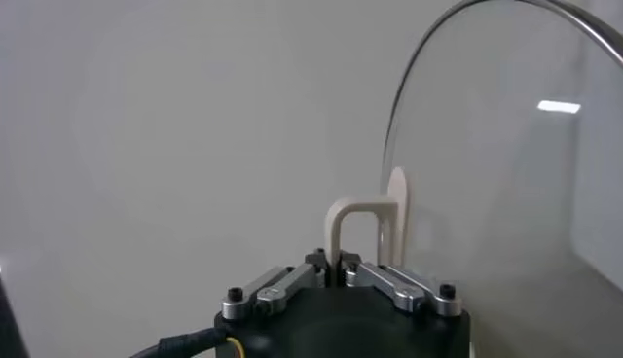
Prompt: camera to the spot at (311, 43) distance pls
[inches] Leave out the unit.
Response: 22.4

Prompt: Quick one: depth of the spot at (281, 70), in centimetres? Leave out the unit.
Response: 58.9

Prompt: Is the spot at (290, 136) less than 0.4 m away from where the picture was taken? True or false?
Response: false

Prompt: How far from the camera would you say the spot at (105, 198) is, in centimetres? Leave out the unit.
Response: 71.8

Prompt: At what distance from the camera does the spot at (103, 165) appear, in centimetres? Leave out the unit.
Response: 69.8

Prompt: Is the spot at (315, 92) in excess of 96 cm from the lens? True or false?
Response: false

